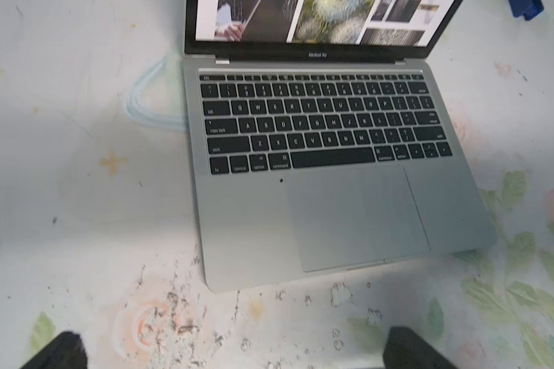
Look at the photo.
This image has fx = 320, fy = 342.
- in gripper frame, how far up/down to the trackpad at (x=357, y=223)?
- It's 10.7 centimeters down.
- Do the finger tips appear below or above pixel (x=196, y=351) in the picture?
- In the picture, the finger tips are above pixel (x=196, y=351).
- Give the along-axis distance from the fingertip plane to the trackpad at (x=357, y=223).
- Around 18.2 centimeters forward.
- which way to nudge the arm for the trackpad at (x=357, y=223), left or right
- Looks like right.
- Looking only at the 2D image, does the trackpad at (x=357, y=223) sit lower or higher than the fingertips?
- In the 2D image, the trackpad at (x=357, y=223) appears higher than the fingertips.
